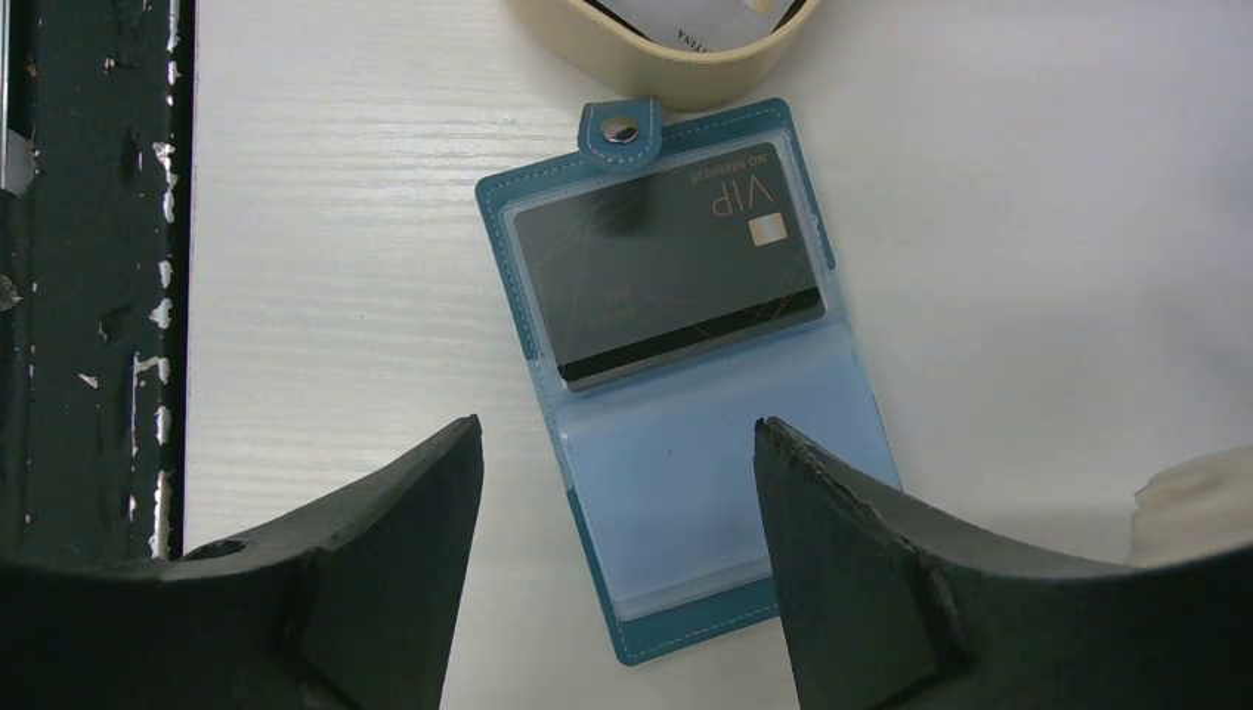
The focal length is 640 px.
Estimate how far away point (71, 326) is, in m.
0.191
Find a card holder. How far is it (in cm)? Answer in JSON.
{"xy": [695, 488], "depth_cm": 19.3}
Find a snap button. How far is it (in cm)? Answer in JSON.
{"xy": [628, 132], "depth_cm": 18.6}
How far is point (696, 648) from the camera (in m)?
0.205
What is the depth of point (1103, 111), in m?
0.217
